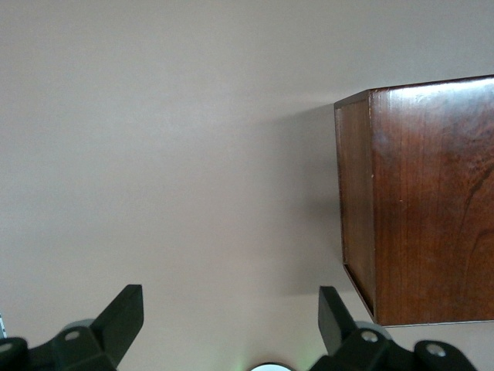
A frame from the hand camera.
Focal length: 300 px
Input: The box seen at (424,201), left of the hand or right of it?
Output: The answer is right.
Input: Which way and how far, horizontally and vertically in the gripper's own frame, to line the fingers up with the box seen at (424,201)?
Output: Go 24.7 centimetres to the right and 2.4 centimetres up.
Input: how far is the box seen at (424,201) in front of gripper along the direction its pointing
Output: Something like 24.3 centimetres.
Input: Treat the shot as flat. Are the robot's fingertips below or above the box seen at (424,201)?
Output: In the shot, the robot's fingertips are below the box seen at (424,201).
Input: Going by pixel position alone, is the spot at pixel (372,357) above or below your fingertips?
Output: In the photo, the spot at pixel (372,357) is below the fingertips.
